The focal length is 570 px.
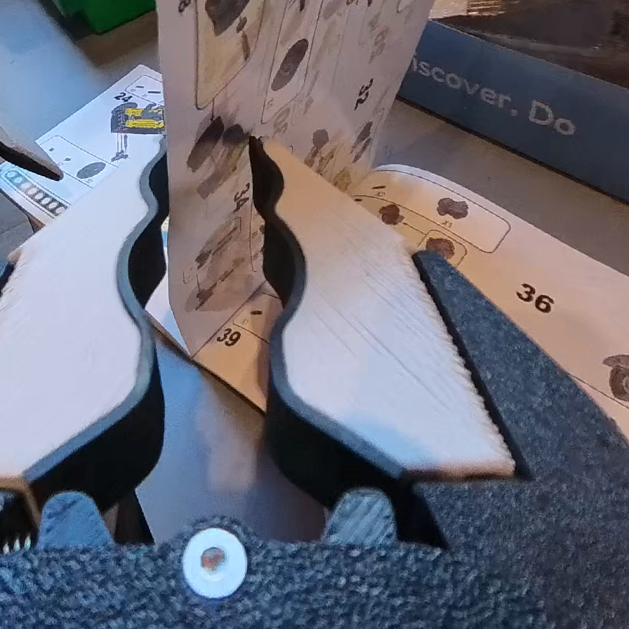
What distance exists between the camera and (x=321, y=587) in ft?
0.186

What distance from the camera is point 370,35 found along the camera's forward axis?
0.155 meters

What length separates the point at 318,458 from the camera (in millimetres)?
77

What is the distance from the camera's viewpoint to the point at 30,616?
0.051 metres

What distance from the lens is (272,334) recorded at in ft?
0.275

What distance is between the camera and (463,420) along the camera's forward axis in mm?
77

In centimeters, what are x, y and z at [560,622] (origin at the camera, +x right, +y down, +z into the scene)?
(2.0, 2.5, 5.9)

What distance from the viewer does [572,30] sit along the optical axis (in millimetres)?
233

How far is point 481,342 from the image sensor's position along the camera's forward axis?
88 millimetres

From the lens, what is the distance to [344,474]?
75mm
